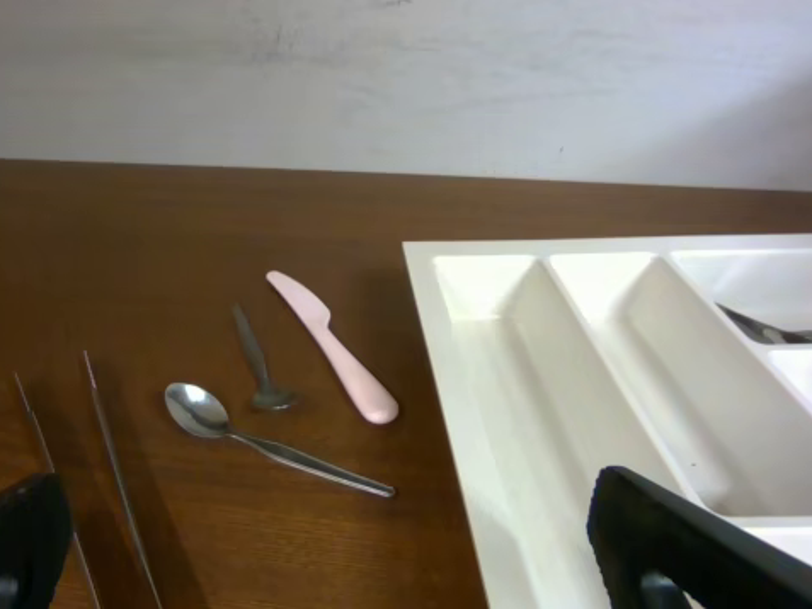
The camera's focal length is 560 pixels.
Compare the thin metal utensil @ x=96, y=395 and the tray @ x=598, y=368: which one is farther from the gripper's fingertips?
Answer: thin metal utensil
Does the spoon @ x=198, y=412 need moving right or left to be centred horizontally in the frame?
Answer: right
